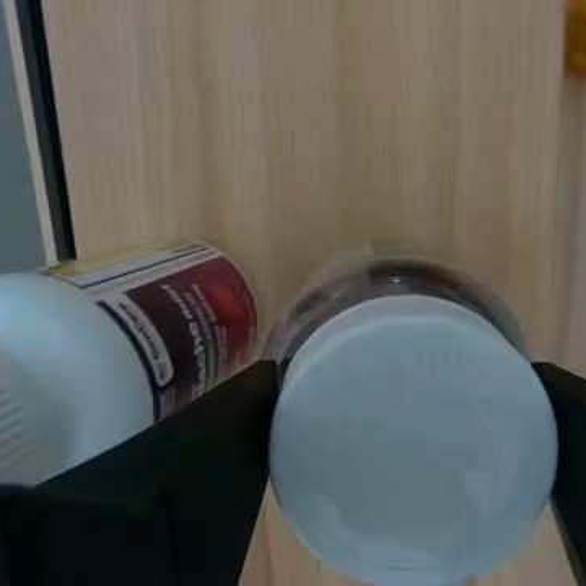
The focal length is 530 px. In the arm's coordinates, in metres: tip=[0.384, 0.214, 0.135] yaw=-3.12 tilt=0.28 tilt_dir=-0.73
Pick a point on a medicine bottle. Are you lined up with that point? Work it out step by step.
Medicine bottle: pixel (411, 441)
Spot straight below the gripper: (414, 390)
Gap right in the picture ≈ 0.003 m
Gap up in the picture ≈ 0.000 m
Picture right, in the arm's axes = (cos(yaw), sin(yaw)) = (cos(-3.12), sin(-3.12)) = (-1.000, -0.022)
Picture up, in the arm's axes = (-sin(yaw), cos(yaw)) = (0.022, -1.000)
Move = gap right * picture right + gap up * picture up = 0.003 * (-1.000, -0.022) + 0.000 * (0.022, -1.000) = (-0.003, 0.000) m
Target = tip + move = (0.384, 0.214) + (-0.003, 0.000) = (0.381, 0.214) m
Distance to move = sqrt((-0.003)^2 + 0.000^2) = 0.003 m
Lined up (within 0.02 m)? 0.003 < 0.02, so yes
